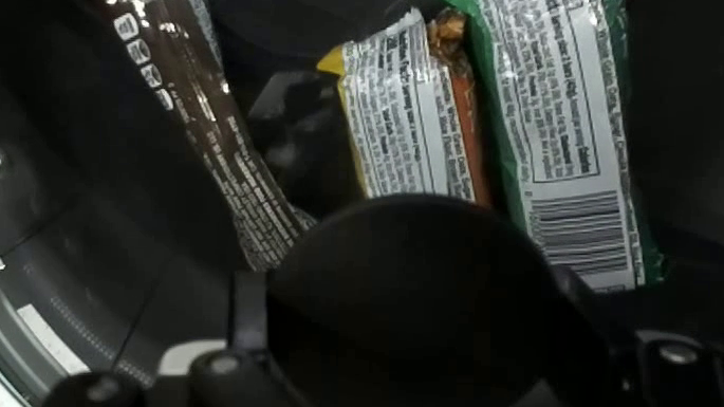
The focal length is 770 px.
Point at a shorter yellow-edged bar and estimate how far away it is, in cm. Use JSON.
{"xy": [407, 112], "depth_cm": 23.7}
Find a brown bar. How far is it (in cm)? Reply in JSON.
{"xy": [211, 112], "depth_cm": 24.9}
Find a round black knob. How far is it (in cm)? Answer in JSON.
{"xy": [407, 308], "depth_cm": 15.4}
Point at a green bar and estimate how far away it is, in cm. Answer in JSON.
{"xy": [560, 81], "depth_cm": 22.2}
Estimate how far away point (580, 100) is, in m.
0.223
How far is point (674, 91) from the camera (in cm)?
24.2
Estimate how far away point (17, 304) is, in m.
0.266
